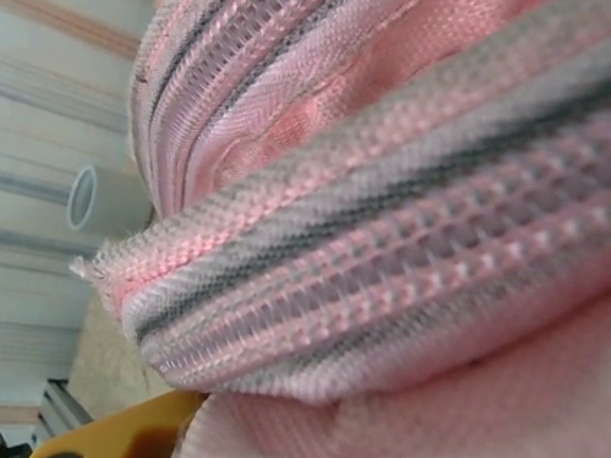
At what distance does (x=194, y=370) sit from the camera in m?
0.071

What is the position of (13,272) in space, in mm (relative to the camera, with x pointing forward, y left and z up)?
(722, 379, -57)

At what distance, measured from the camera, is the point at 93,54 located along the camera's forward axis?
2.419 ft

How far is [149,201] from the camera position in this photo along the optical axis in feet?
2.099

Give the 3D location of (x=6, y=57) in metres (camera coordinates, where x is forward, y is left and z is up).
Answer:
(0.671, 0.373, 0.214)

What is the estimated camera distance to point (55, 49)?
2.316 ft

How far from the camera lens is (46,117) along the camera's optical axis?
0.714 m

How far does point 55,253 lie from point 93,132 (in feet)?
0.564

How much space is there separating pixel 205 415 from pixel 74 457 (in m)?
0.016

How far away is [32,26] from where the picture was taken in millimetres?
683

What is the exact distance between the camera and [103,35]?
2.432ft

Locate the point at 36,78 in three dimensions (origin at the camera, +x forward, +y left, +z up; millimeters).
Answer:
(698, 346, 193)

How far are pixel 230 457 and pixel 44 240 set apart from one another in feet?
2.484

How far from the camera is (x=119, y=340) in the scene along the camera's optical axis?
0.642 metres

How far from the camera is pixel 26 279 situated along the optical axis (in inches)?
28.92
